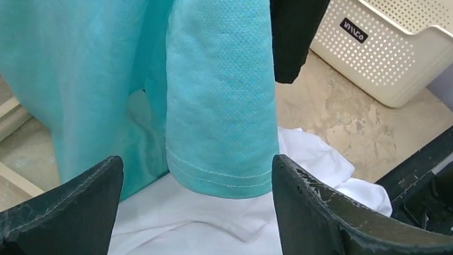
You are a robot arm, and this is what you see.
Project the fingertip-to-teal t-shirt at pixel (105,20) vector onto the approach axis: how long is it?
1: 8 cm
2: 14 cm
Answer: 1: 8 cm
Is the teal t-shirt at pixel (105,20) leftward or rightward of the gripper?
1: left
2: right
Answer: 1: left
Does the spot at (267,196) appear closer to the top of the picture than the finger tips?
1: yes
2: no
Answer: 2: no
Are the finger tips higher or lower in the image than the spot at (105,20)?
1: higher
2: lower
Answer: 2: lower
